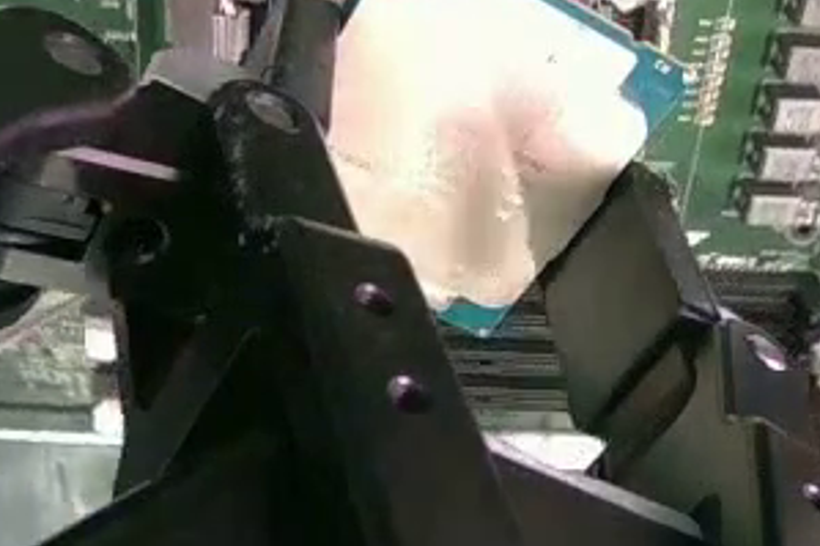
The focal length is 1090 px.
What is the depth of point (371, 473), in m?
0.070
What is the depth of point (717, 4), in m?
0.197
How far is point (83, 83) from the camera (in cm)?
10.3
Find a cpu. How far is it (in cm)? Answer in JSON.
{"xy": [500, 133], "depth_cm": 14.5}
